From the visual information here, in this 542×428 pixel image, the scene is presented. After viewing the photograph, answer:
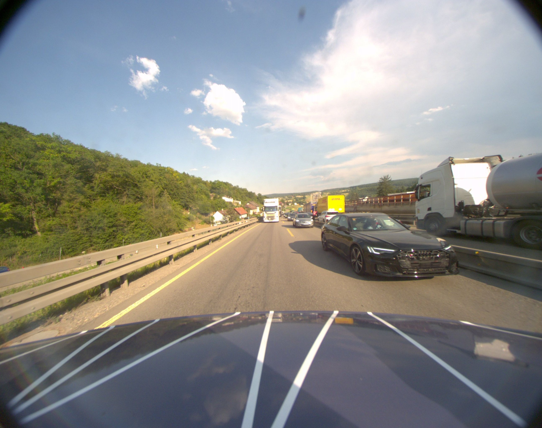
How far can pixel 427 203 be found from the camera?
1035cm

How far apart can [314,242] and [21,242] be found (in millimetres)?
56844

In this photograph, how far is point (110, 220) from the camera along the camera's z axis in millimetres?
42875

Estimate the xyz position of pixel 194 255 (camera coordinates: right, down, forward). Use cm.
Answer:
(-332, 170, 820)

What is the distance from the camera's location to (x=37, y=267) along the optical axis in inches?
1315

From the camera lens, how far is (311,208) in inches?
1884

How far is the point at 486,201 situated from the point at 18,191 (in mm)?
61766

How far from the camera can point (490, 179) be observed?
297 inches

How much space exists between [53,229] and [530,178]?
64.8 m

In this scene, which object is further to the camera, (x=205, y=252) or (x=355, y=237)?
(x=205, y=252)

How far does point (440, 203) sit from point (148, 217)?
198 feet

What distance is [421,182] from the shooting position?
1083cm

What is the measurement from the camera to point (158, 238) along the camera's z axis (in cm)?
5538

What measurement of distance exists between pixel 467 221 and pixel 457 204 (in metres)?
0.88

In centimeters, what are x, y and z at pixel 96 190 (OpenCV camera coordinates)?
(-5054, -728, 5486)

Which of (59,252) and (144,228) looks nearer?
(59,252)

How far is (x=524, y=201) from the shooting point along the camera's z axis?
21.7 feet

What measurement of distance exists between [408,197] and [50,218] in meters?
62.7

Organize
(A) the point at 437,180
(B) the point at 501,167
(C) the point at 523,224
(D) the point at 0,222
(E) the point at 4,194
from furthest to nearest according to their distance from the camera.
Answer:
(E) the point at 4,194 → (D) the point at 0,222 → (A) the point at 437,180 → (B) the point at 501,167 → (C) the point at 523,224

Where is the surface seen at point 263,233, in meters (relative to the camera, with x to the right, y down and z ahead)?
(-0.70, 1.41, 15.37)

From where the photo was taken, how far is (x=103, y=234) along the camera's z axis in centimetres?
4254

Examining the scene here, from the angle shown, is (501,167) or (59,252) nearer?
(501,167)

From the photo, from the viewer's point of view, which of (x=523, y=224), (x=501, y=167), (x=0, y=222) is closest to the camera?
(x=523, y=224)
